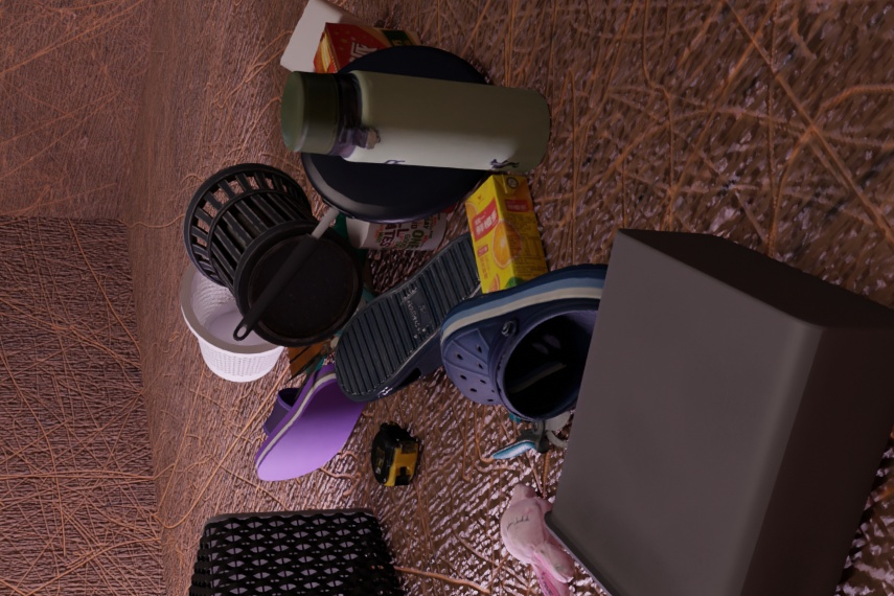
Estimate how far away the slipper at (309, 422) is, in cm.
132.0
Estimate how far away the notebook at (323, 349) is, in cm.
133.8
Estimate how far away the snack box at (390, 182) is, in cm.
104.1
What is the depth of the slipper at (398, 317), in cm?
100.3
